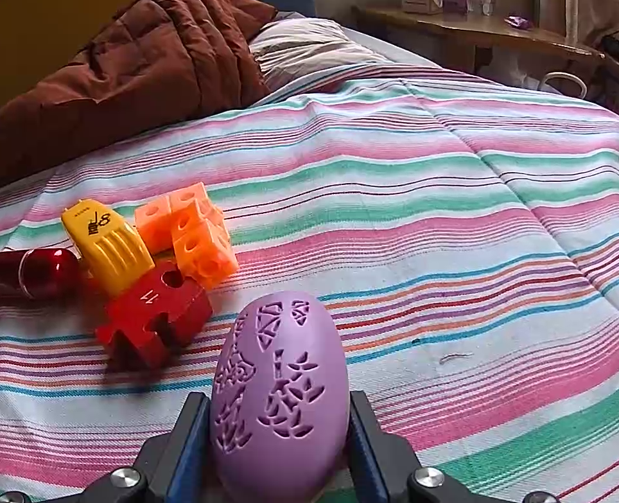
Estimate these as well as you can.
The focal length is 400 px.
Query: What distance is the surface at (442,45) from the camera at?
Result: 67.7 cm
Query: How far are the surface at (565,32) and the surface at (503,367) from each other?
Result: 147.7 cm
Query: From where this photo was taken, how far away is the surface at (565,32)?
Result: 101.4 cm
